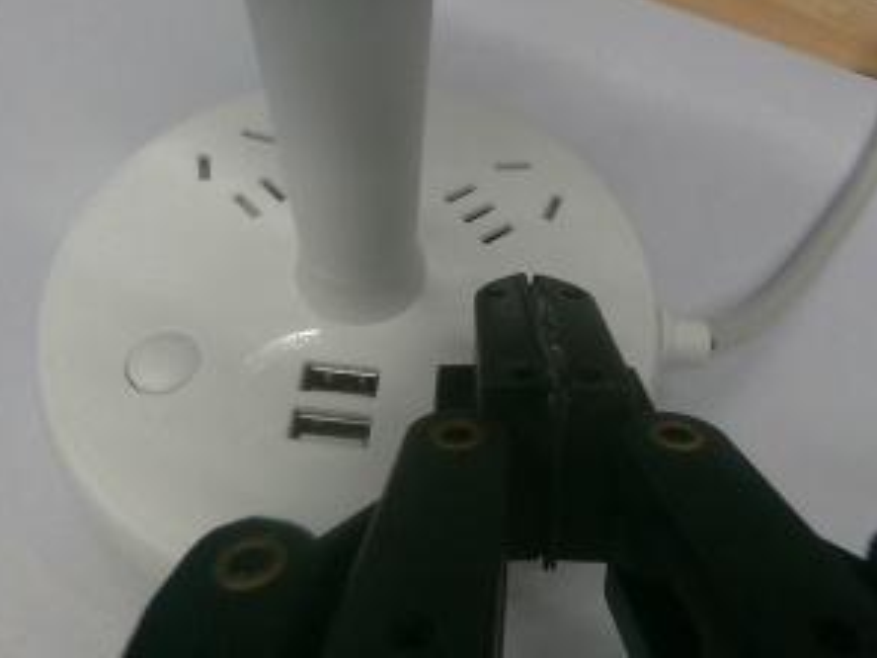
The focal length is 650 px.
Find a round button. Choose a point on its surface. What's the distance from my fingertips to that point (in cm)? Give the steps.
Where the fingertips would meet: at (515, 339), depth ≈ 11.2 cm
Round button: at (161, 363), depth ≈ 11.0 cm
Ahead = object depth - fingertip depth = 11.0 - 11.2 = -0.2 cm
Right of the fingertips ≈ -6.1 cm
Down from the fingertips ≈ 0.4 cm
Straight-line distance = sqrt(ahead^2 + right^2 + down^2) = sqrt((-0.2)^2 + (-6.1)^2 + 0.4^2) = 6.1 cm
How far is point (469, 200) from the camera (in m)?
0.135
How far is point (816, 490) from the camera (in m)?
0.139
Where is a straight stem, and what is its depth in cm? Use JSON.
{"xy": [339, 111], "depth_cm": 8.1}
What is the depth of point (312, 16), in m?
0.070
